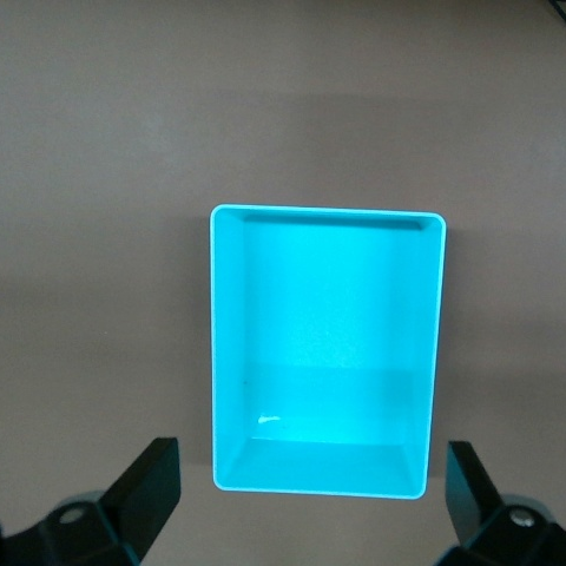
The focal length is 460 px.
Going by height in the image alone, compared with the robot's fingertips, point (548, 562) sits lower.
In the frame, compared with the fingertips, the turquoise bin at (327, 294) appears higher.
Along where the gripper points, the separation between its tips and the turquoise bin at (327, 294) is 39.8 centimeters.
